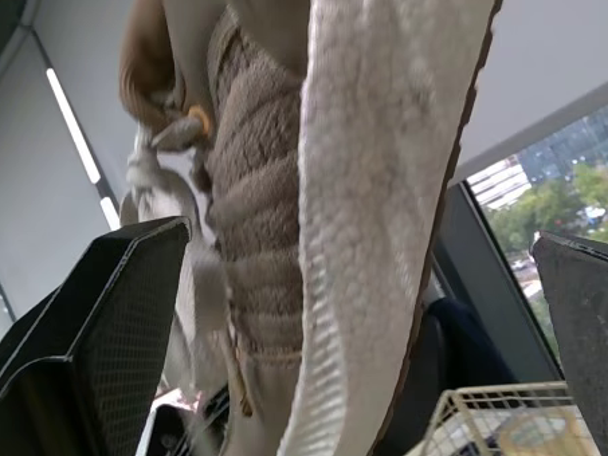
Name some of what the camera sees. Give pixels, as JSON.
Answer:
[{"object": "white sole", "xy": [395, 140]}]

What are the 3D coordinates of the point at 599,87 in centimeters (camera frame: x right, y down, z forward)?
(46.1, -21.9, 78.2)

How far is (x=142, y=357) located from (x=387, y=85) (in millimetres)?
63

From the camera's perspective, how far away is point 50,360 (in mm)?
62

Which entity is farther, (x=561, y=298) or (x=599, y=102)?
(x=599, y=102)

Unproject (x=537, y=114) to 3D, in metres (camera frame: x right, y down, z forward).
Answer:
(0.382, -0.186, 0.829)

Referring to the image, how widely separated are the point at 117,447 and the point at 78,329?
0.020 meters

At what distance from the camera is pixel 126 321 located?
0.076 meters

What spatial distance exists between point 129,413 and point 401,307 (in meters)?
0.054

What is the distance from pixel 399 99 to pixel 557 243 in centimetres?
4.0

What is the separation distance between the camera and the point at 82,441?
0.222 ft

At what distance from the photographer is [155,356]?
89 millimetres

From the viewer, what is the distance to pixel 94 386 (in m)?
0.067

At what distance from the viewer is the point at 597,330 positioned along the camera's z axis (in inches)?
3.17

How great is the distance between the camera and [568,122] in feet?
2.734

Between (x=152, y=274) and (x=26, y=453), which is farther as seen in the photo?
(x=152, y=274)

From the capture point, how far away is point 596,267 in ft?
0.266
